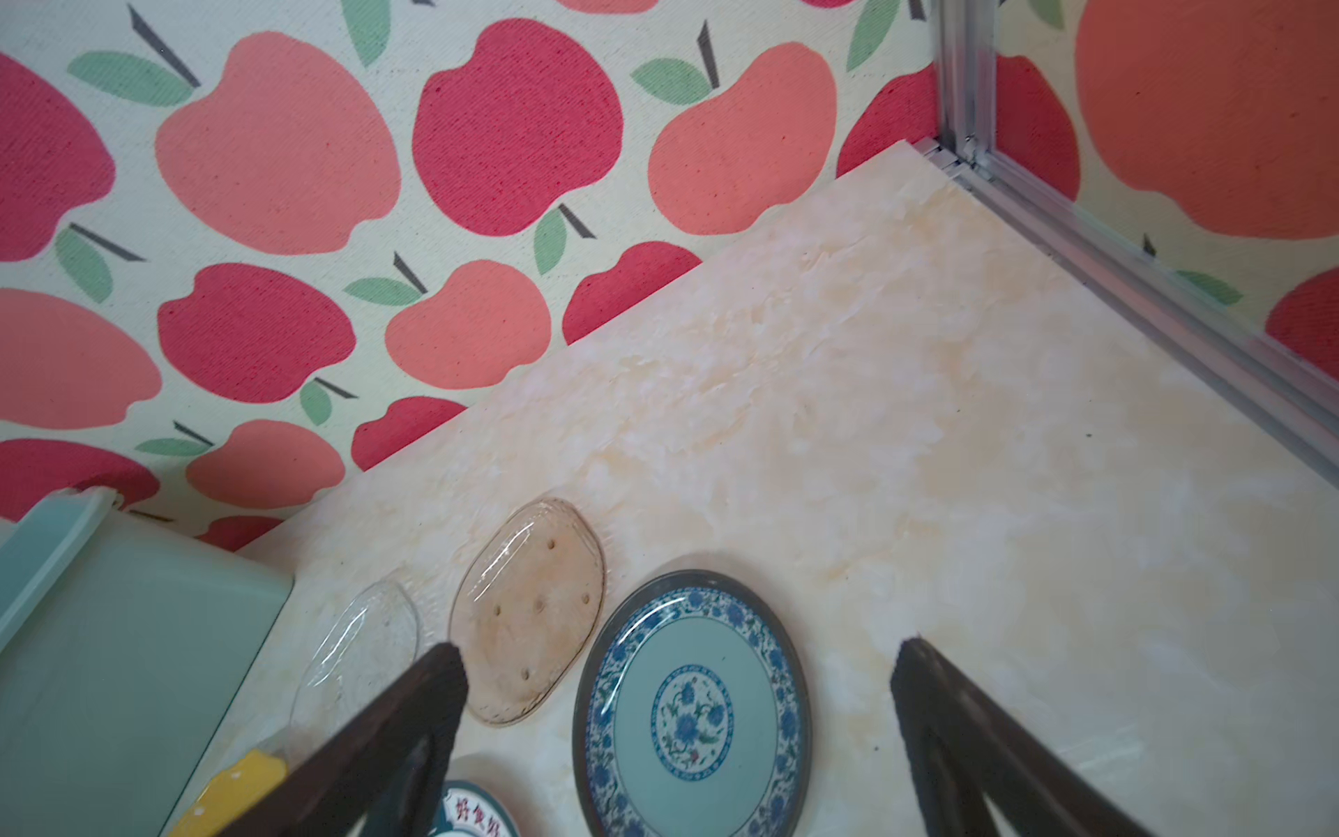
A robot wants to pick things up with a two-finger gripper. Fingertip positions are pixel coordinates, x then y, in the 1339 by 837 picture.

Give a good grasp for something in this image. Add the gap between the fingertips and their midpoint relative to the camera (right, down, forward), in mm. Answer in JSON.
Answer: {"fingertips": [[503, 517], [544, 546]], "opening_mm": 68, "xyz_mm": [-139, 111, 419]}

